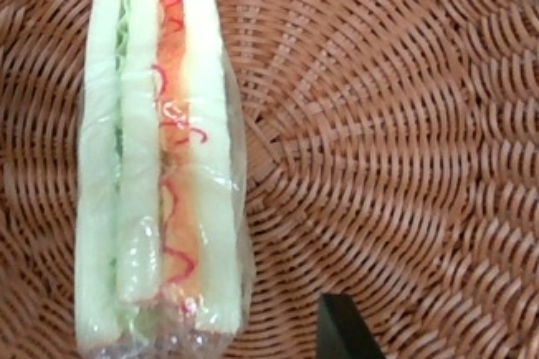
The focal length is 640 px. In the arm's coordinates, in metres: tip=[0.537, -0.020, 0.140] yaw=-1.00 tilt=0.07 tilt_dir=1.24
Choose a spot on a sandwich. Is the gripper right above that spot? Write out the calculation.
Sandwich: at (157, 172)
Going straight down, the gripper lands at: (138, 286)
Error right in the image ≈ 0.005 m
Error up in the image ≈ 0.028 m
Image right, in the arm's axes = (cos(yaw), sin(yaw)) = (cos(-1.00), sin(-1.00)) = (0.540, -0.841)
Image up, in the arm's axes = (-sin(yaw), cos(yaw)) = (0.841, 0.540)
Move = error right * image right + error up * image up = 0.005 * (0.540, -0.841) + 0.028 * (0.841, 0.540) = (0.026, 0.011) m
Goal = tip + move = (0.537, -0.020) + (0.026, 0.011) = (0.563, -0.009) m
Distance to move = sqrt(0.026^2 + 0.011^2) = 0.028 m
Lined up (within 0.02 m)? 0.028 >= 0.02, so no
